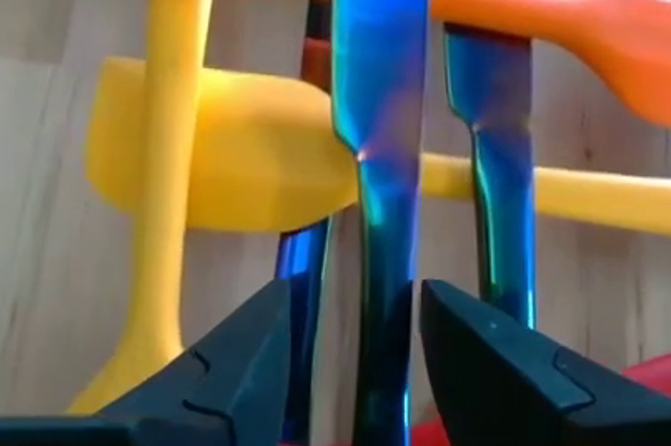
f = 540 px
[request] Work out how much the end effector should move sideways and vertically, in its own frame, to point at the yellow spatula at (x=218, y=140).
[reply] The sideways and vertical offset from the gripper's axis to the yellow spatula at (x=218, y=140) is 0.031 metres to the left and 0.027 metres up.
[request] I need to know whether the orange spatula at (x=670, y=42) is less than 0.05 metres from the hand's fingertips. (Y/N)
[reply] N
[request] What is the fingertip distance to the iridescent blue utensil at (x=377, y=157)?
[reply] 0.028 metres in a straight line.
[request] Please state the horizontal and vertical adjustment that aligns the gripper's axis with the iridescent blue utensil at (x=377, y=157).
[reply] You'd move 0.003 metres to the right and 0.027 metres up.
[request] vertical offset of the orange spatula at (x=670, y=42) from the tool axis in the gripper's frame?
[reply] The TCP, moving up or down in the gripper's frame to center on the orange spatula at (x=670, y=42), needs to go 0.048 metres up.
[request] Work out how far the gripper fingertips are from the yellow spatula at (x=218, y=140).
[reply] Close to 0.047 metres.
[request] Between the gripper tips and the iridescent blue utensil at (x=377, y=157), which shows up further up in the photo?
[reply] The iridescent blue utensil at (x=377, y=157) is further up in the photo.
